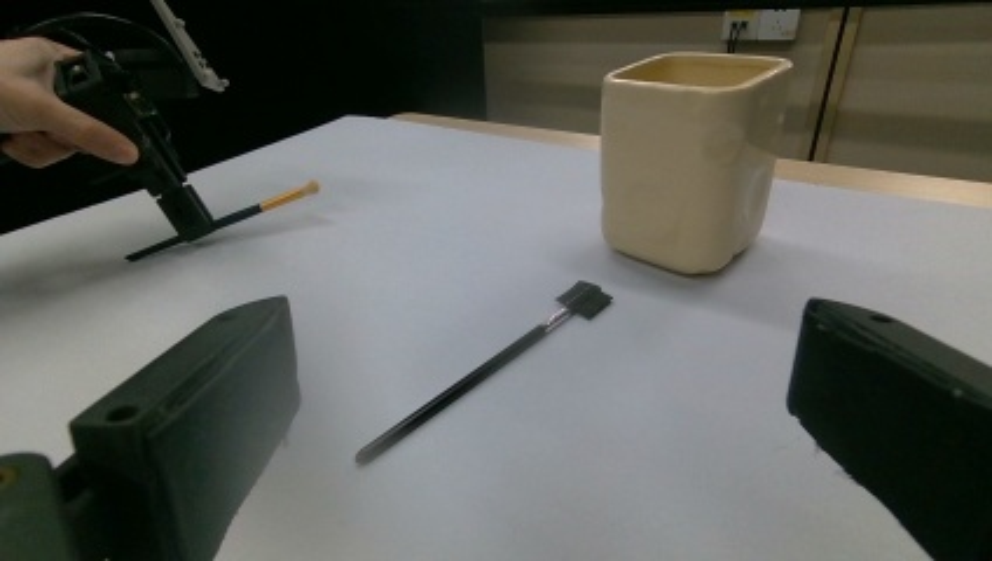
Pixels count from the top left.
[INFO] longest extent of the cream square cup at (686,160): 13.8 cm.
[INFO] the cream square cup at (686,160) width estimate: 9.6 cm.
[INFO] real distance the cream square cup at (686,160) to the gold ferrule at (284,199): 32.7 cm.
